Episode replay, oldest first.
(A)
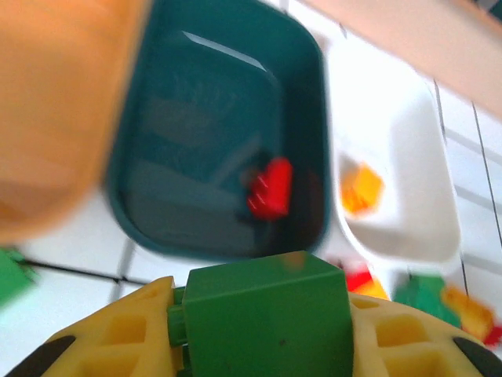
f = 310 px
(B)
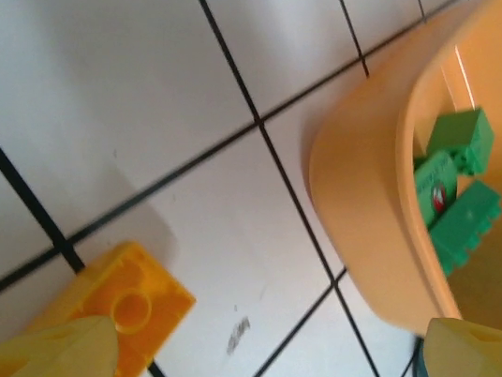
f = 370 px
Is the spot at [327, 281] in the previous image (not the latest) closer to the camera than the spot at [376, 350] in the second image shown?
yes
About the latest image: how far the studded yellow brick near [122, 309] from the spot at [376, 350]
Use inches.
7.0 in
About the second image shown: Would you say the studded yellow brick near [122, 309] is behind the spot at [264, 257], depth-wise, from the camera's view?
no
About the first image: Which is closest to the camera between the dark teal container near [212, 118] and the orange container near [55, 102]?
the orange container
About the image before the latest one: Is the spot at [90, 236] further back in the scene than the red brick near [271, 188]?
no
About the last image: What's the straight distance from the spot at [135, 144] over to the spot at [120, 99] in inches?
0.7 in
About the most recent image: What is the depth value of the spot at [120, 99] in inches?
5.5 in
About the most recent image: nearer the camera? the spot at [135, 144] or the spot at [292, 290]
the spot at [135, 144]
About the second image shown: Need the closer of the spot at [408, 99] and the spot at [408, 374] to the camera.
the spot at [408, 99]
